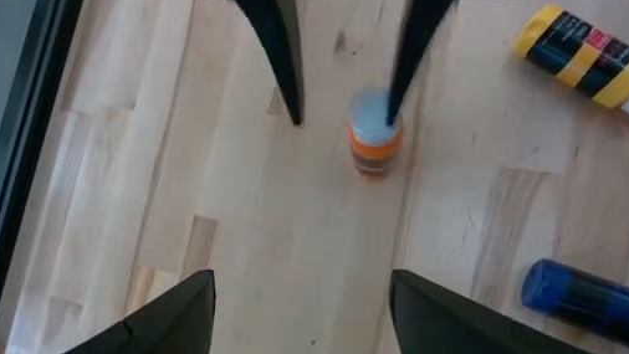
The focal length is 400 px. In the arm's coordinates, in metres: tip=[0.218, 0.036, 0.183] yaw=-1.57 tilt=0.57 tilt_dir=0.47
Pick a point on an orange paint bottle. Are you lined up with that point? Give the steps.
Orange paint bottle: pixel (374, 136)
Spot straight below the gripper: (356, 280)
Error right in the image ≈ 0.019 m
Error up in the image ≈ 0.078 m
Image right, in the arm's axes = (cos(yaw), sin(yaw)) = (cos(-1.57), sin(-1.57)) = (0.001, -1.000)
Image up, in the arm's axes = (-sin(yaw), cos(yaw)) = (1.000, 0.001)
Move = error right × image right + error up × image up = 0.019 × (0.001, -1.000) + 0.078 × (1.000, 0.001) = (0.078, -0.019) m
Goal = tip + move = (0.218, 0.036) + (0.078, -0.019) = (0.296, 0.017) m
Distance to move = √(0.078² + (-0.019)²) = 0.080 m
Lined up (within 0.02 m)? 0.080 ≥ 0.02, so no
